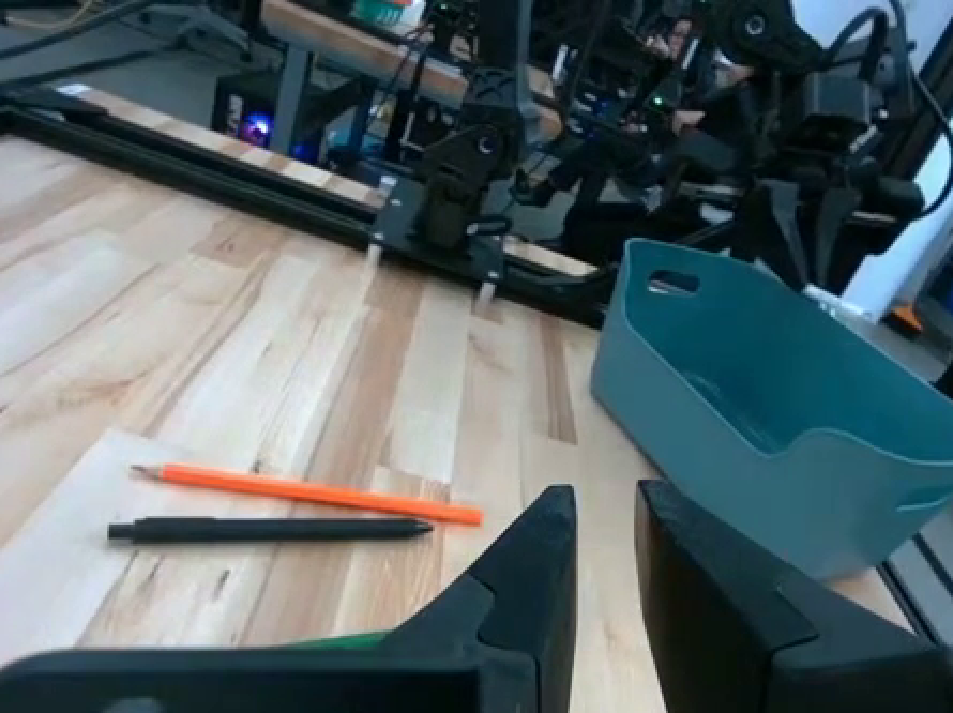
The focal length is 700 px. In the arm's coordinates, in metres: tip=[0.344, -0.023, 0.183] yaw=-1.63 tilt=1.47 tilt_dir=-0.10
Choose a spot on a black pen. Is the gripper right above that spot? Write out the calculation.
Black pen: at (161, 527)
Spot straight below the gripper: below the picture
Offset right in the picture ≈ -0.120 m
Offset up in the picture ≈ 0.152 m
Picture right, in the arm's axes = (cos(yaw), sin(yaw)) = (cos(-1.63), sin(-1.63)) = (-0.059, -0.998)
Picture up, in the arm's axes = (-sin(yaw), cos(yaw)) = (0.998, -0.059)
Move = offset right × picture right + offset up × picture up = -0.120 × (-0.059, -0.998) + 0.152 × (0.998, -0.059) = (0.159, 0.111) m
Target = tip + move = (0.344, -0.023) + (0.159, 0.111) = (0.503, 0.088) m
Distance to move = √(0.159² + 0.111²) = 0.194 m
Lined up (within 0.02 m)? 0.194 ≥ 0.02, so no
